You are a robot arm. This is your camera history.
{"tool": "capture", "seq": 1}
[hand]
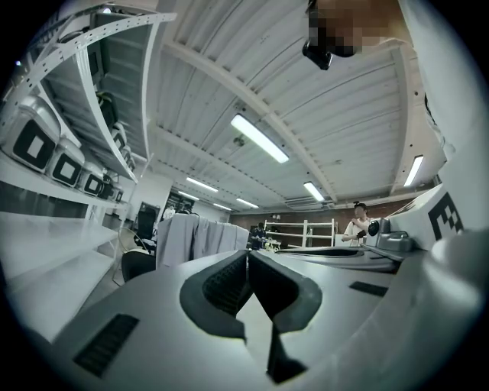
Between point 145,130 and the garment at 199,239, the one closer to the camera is the garment at 199,239.
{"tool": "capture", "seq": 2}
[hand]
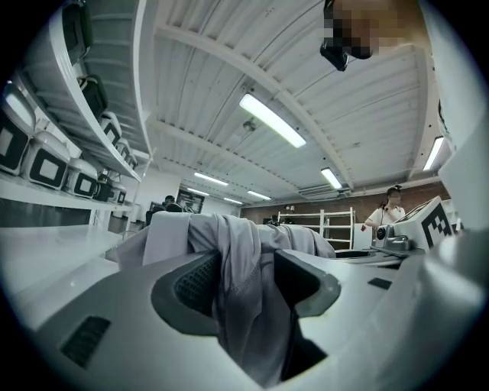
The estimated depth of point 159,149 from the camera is 306 centimetres.
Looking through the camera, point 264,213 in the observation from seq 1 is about 488 centimetres away.
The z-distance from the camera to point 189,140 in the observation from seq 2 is 234 centimetres.
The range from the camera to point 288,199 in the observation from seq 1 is 442 centimetres.
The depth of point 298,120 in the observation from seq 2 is 163 centimetres.
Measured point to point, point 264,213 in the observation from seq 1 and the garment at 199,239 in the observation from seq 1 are 477 centimetres apart.
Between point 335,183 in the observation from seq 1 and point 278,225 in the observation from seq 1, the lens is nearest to point 335,183 in the observation from seq 1.
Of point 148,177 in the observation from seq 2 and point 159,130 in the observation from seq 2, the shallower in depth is point 159,130 in the observation from seq 2.
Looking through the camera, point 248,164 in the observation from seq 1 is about 303 centimetres away.
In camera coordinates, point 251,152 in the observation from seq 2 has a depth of 276 centimetres.
